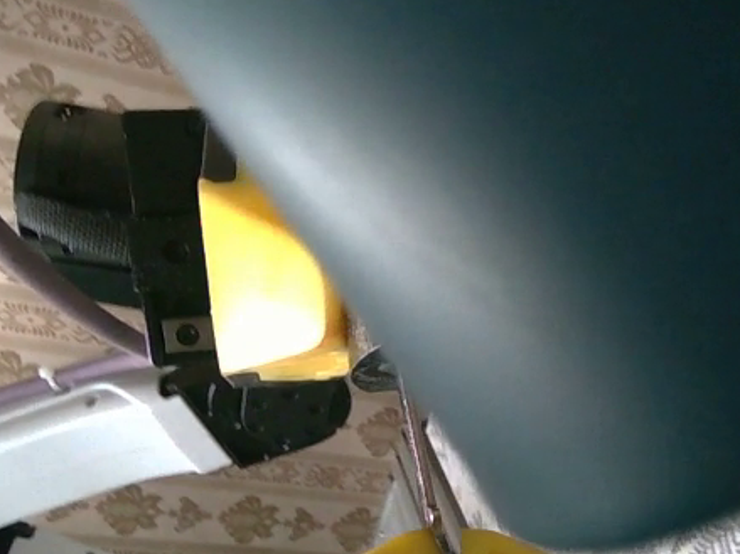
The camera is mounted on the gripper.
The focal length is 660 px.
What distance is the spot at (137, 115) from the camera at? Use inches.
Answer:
about 6 in
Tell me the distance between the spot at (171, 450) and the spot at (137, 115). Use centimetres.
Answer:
about 18 cm
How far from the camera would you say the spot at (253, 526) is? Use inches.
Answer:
about 31 in
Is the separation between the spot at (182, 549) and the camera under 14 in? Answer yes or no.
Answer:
no
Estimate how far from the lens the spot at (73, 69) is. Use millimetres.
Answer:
about 637 mm
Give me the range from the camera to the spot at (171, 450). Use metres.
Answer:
about 0.29 m
